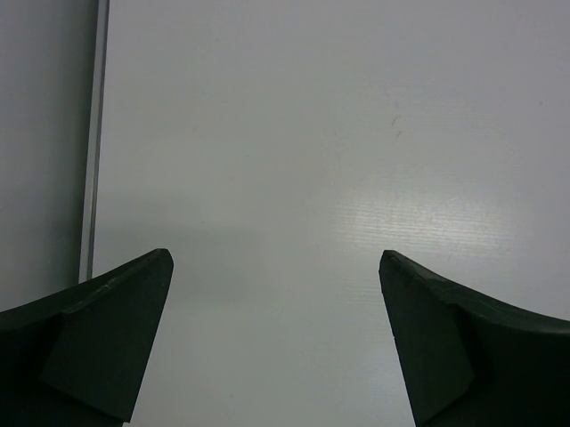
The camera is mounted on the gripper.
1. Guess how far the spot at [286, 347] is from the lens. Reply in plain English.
It's 41 centimetres away.
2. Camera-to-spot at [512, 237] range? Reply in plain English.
Depth: 41 centimetres.
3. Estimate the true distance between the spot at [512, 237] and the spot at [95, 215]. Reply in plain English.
About 50 centimetres, straight-line.
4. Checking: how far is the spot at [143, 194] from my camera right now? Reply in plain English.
The camera is 41 centimetres from the spot at [143, 194].
